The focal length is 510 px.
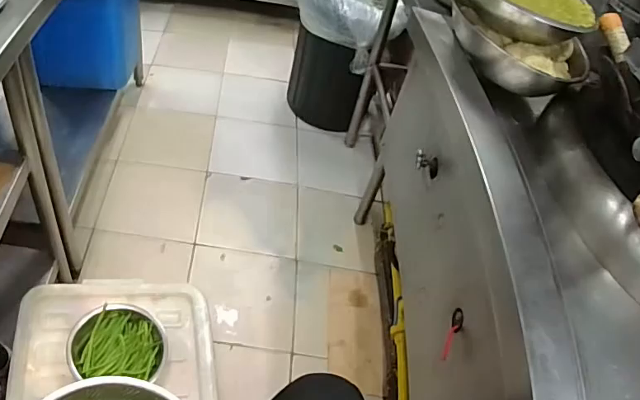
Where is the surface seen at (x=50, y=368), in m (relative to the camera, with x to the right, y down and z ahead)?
(-0.482, 0.306, 0.793)

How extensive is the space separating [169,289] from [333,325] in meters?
0.591

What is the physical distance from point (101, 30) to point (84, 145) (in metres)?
0.387

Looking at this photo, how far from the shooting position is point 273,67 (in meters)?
2.189

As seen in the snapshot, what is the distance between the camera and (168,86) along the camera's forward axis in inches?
76.37

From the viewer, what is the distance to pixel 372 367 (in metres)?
1.364

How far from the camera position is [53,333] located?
2.744 ft

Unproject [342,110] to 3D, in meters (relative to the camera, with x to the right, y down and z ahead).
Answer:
(0.095, -0.334, 1.908)

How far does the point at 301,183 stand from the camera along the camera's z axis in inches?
68.59

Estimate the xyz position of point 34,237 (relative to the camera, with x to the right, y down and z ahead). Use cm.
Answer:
(-71.1, 8.2, 113.1)

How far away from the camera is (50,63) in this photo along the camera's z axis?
1524 millimetres

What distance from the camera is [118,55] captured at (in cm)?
149.0

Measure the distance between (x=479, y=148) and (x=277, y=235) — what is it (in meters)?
0.911

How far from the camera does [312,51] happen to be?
1756 mm

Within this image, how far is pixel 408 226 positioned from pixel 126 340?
0.634 meters

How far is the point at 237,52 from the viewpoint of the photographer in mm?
2246
